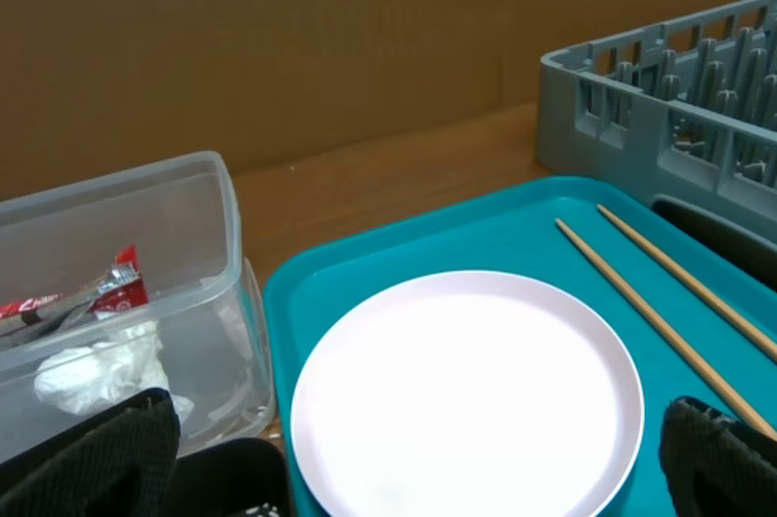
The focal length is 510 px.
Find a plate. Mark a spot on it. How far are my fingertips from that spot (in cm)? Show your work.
Where the fingertips would meet: at (417, 416), depth ≈ 9.5 cm
Plate: at (467, 416), depth ≈ 27.7 cm
Ahead = object depth − fingertip depth = 27.7 − 9.5 = 18.2 cm
Right of the fingertips ≈ 2.6 cm
Down from the fingertips ≈ 6.4 cm
Total distance = √(ahead² + right² + down²) = √(18.2² + 2.6² + 6.4²) = 19.5 cm
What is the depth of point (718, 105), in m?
0.502
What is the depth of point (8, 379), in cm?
22.2
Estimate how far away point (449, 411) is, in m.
0.281
